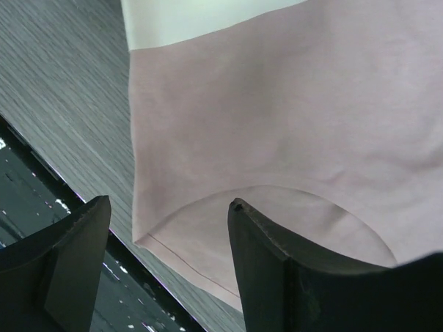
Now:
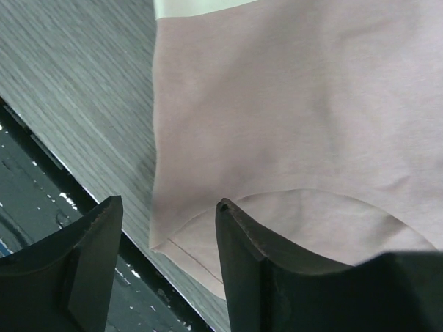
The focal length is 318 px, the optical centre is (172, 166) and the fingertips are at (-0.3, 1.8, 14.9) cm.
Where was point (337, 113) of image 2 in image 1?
[281, 120]
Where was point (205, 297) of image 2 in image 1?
[186, 288]
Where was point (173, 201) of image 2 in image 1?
[151, 200]
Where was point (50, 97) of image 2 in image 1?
[47, 116]
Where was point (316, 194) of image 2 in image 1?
[271, 189]
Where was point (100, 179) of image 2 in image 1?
[90, 185]
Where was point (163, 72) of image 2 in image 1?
[137, 93]
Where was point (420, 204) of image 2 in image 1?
[355, 193]
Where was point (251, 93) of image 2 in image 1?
[210, 107]
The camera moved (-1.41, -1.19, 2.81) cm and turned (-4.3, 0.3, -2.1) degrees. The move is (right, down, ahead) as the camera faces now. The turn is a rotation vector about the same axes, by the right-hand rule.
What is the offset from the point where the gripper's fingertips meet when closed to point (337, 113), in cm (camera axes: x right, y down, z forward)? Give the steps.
In image 1: (281, 120)
Lens distortion: small
Corrected for the turn = (281, 120) rotated by (4.3, -0.3, 2.1) degrees = (283, 100)
Parallax in x = 283 - 337 = -54 px
Pixels from centre = 283 - 172 = 111 px
Depth = (focal length * move right - pixels from centre * move ahead) / parallax = (318 * (-1.41) - 111 * 2.81) / (-54) = (-448.38 - 311.91) / (-54) = -760.29 / (-54) = 14.1 cm
Right of the camera = (x - centre x) * depth / focal length = (337 - 172) * 14.1 / 318 = 7.3 cm
Down from the camera = (y - centre y) * depth / focal length = (113 - 166) * 14.1 / 318 = -2.3 cm
Offset = (right, down, depth) - fingertips = (7.3, -2.3, 14.1) - (-0.3, 1.8, 14.9) = (7.6, -4.1, -0.8) cm
Between the fingers? no
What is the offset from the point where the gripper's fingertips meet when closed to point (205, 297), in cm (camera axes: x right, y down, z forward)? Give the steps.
In image 1: (186, 288)
Lens distortion: small
Corrected for the turn = (186, 288) rotated by (4.3, -0.3, 2.1) degrees = (180, 262)
Parallax in y = 262 - 297 = -35 px
Pixels from centre = 262 - 166 = 96 px
Depth = (focal length * move down - pixels from centre * move ahead) / parallax = (318 * (-1.19) - 96 * 2.81) / (-35) = (-378.42 - 269.76) / (-35) = -648.18 / (-35) = 18.5 cm
Right of the camera = (x - centre x) * depth / focal length = (205 - 172) * 18.5 / 318 = 1.9 cm
Down from the camera = (y - centre y) * depth / focal length = (297 - 166) * 18.5 / 318 = 7.6 cm
Offset = (right, down, depth) - fingertips = (1.9, 7.6, 18.5) - (-0.3, 1.8, 14.9) = (2.2, 5.8, 3.6) cm
Between the fingers? no
